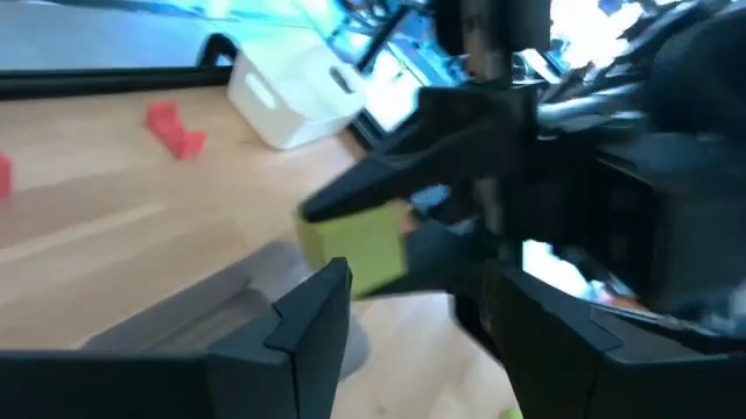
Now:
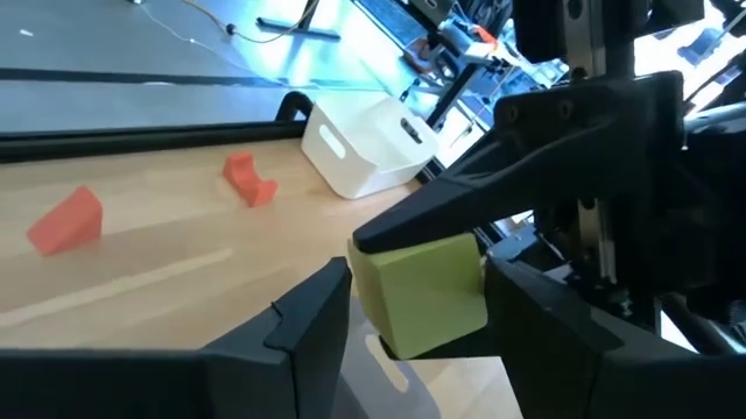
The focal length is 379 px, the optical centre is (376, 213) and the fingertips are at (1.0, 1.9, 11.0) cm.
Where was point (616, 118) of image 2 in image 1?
[495, 119]
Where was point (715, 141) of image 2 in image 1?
[560, 137]
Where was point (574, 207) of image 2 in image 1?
[468, 181]
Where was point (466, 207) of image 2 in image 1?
[392, 184]
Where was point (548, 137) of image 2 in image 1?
[448, 125]
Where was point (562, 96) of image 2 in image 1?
[459, 99]
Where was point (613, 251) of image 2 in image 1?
[496, 212]
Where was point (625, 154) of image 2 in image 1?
[501, 147]
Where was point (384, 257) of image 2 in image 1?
[327, 226]
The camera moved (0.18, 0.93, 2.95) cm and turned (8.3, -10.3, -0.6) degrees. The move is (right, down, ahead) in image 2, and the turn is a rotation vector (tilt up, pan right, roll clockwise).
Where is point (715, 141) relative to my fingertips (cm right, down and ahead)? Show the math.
Same point in image 1: (560, 137)
Lens distortion: small
Without the rotation = (560, 137) rotated by (-8.3, 10.3, 0.6) degrees = (649, 190)
Disparity in x = 649 - 715 = -66 px
Pixels from centre = 649 - 376 = 273 px
Depth = (focal length · move right - pixels from centre · move ahead) / disparity = (379 · 0.18 - 273 · 2.95) / (-66) = (68.22 - 805.35) / (-66) = -737.13 / (-66) = 11.2 cm
Right of the camera ≈ 10.2 cm
Down from the camera ≈ -2.2 cm
From the fingertips = (right, down, depth) - fingertips = (10.2, -2.2, 11.2) - (1.0, 1.9, 11.0) = (9.2, -4.1, 0.2) cm
Between the fingers? no
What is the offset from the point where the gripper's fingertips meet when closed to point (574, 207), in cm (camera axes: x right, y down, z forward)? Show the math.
Same point in image 1: (468, 181)
Lens distortion: small
Without the rotation = (468, 181) rotated by (-8.3, 10.3, 0.6) degrees = (544, 237)
Disparity in x = 544 - 574 = -30 px
Pixels from centre = 544 - 376 = 168 px
Depth = (focal length · move right - pixels from centre · move ahead) / disparity = (379 · 0.18 - 168 · 2.95) / (-30) = (68.22 - 495.6) / (-30) = -427.38 / (-30) = 14.2 cm
Right of the camera = (x - centre x) · depth / focal length = (574 - 376) · 14.2 / 379 = 7.4 cm
Down from the camera = (y - centre y) · depth / focal length = (207 - 213) · 14.2 / 379 = -0.2 cm
From the fingertips = (right, down, depth) - fingertips = (7.4, -0.2, 14.2) - (1.0, 1.9, 11.0) = (6.4, -2.1, 3.2) cm
Between the fingers? no
